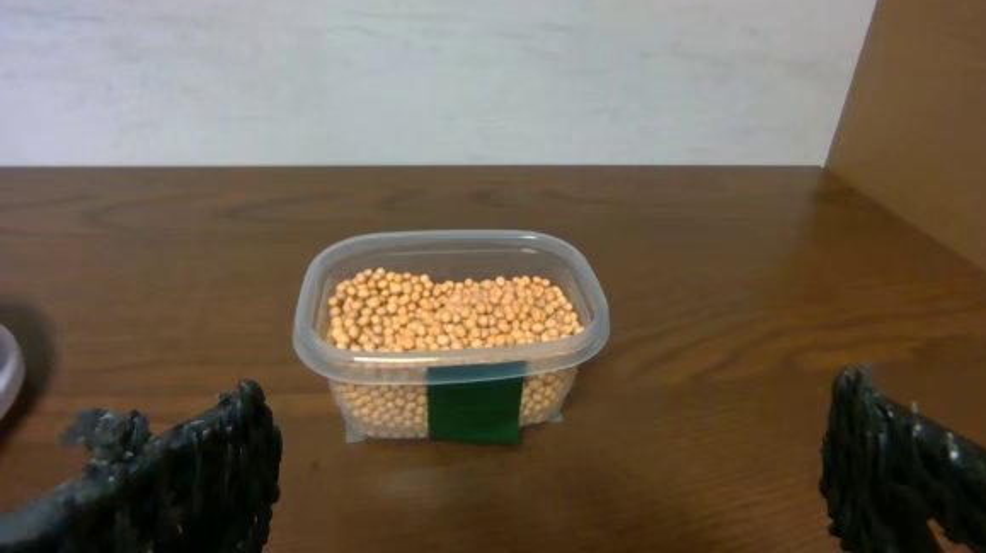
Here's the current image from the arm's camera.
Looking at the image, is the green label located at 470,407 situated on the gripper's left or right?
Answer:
left
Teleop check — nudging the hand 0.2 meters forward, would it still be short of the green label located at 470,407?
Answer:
Nope
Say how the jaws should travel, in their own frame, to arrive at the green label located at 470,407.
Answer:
0.035 meters left, 0.116 meters down, 0.142 meters forward
